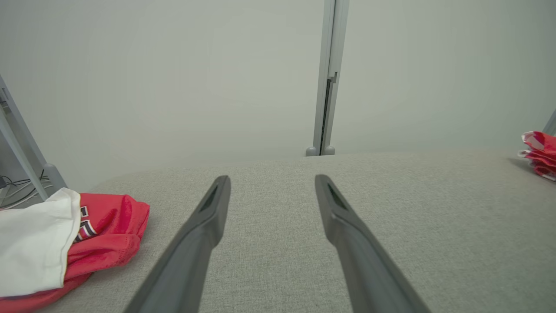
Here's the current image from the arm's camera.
Input: the depth at point x=144, y=119?
[A] 71cm [B] 33cm [C] 150cm
Output: A
Input: So how far away from us is point x=472, y=101 in this picture?
[A] 53cm [B] 114cm [C] 78cm [D] 36cm
Output: C
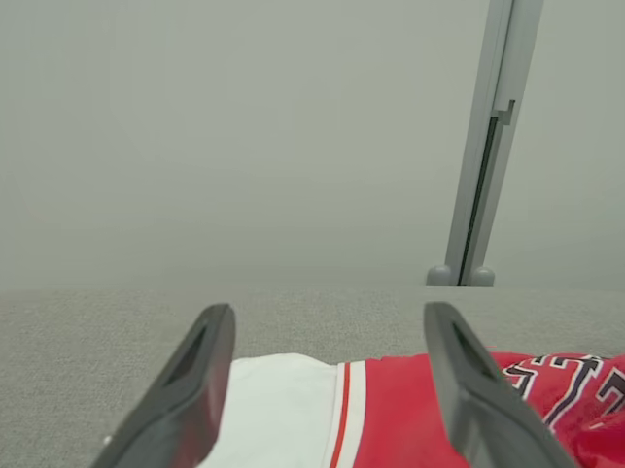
Input: the depth at point x=60, y=220?
[A] 37cm [B] 77cm
Output: B
Input: So how far away from us is point x=240, y=208 in this picture?
[A] 136cm [B] 76cm
Output: B
